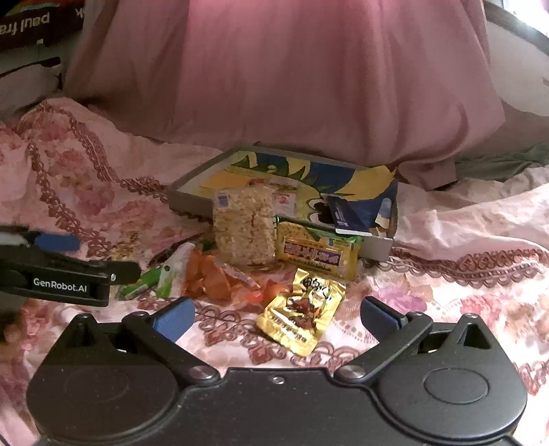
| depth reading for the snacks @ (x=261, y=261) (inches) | 12.4 |
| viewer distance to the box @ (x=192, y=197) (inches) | 14.5 |
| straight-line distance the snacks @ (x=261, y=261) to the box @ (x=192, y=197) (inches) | 5.9 |
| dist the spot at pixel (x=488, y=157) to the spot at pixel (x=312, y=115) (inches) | 20.2 |
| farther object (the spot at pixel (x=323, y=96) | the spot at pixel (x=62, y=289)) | spot at pixel (x=323, y=96) |
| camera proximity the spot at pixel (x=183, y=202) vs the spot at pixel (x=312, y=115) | spot at pixel (x=183, y=202) |
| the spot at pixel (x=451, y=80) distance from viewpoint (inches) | 14.3 |
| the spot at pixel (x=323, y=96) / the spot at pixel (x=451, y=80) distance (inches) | 12.5 |
